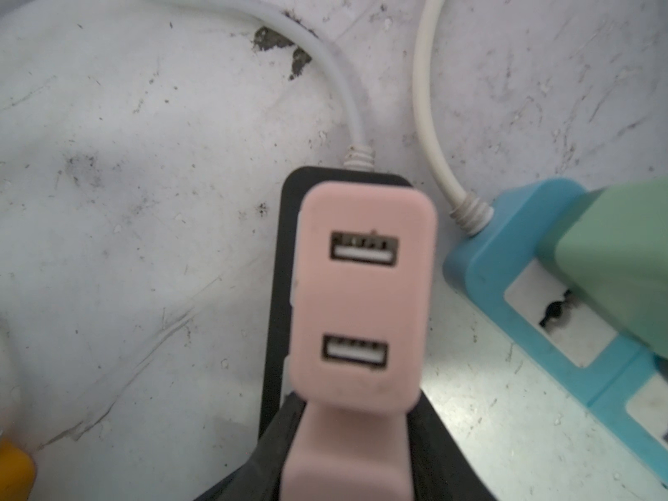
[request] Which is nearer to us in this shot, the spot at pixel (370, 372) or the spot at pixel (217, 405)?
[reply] the spot at pixel (370, 372)
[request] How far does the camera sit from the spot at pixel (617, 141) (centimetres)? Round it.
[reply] 11 cm
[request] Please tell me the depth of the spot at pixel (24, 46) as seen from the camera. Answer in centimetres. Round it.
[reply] 16 cm
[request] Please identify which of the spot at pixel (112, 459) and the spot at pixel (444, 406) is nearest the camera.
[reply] the spot at pixel (444, 406)
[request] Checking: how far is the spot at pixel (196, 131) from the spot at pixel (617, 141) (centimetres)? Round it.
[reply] 19 cm
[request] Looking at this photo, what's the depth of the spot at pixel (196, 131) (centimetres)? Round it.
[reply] 14 cm
